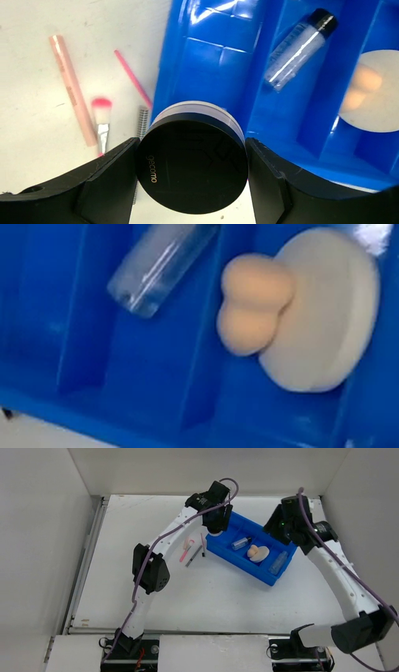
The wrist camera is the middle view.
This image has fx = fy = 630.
The width across the beige sponge at (257, 306) works out to 1.3 in.
At full length, the beige sponge at (257, 306) measures close to 2.1 in.
